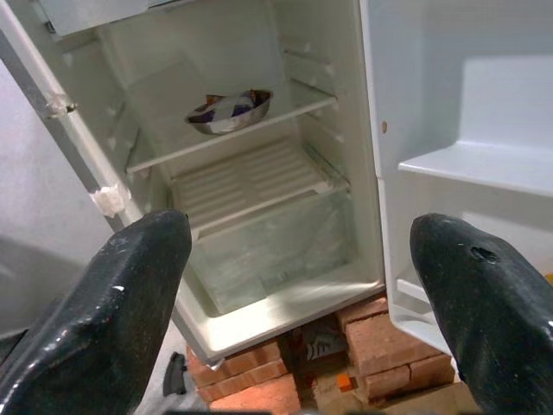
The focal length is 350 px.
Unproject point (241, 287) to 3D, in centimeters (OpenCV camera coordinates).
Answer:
(-8.3, 18.5, 79.5)

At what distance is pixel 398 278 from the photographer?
58.9cm

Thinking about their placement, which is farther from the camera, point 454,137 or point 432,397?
point 432,397

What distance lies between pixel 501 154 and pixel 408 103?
126 mm

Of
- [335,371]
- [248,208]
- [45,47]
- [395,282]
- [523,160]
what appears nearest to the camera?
[523,160]

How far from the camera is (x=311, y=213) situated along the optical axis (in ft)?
2.434

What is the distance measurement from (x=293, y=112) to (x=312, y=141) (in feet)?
0.678

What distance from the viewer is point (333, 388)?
85.8cm

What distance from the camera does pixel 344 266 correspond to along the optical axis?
84.5 centimetres

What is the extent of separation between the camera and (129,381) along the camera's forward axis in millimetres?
66

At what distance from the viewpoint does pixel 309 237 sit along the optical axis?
2.561ft

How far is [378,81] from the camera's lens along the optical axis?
412 millimetres

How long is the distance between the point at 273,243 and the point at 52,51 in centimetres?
50.4

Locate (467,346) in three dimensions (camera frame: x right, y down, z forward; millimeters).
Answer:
(40, 30, 74)

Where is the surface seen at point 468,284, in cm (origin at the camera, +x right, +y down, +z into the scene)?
(4.0, 1.6, 7.3)

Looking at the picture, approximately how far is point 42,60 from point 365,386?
84.1 cm

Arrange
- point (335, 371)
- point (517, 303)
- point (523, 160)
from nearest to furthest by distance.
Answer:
1. point (517, 303)
2. point (523, 160)
3. point (335, 371)

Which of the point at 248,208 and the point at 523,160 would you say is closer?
the point at 523,160

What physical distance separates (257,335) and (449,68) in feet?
2.019

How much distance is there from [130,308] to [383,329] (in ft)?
2.546

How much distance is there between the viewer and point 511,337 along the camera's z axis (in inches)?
2.38

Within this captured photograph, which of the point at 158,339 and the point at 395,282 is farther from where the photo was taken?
the point at 395,282

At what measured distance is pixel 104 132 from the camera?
566 millimetres
